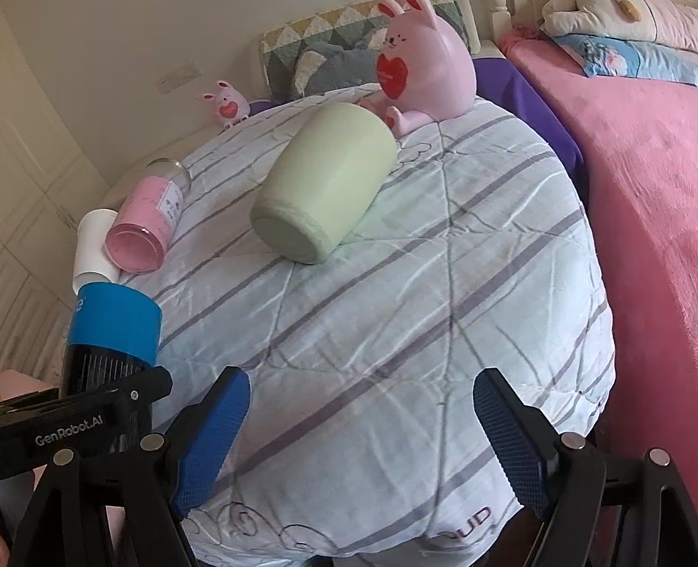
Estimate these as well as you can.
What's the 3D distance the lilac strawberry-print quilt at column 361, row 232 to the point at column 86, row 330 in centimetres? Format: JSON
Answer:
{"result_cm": null}
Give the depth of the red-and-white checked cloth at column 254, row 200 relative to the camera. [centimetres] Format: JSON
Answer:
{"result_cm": null}
Does this frame include the striped quilt? Format: JSON
Answer:
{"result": true}
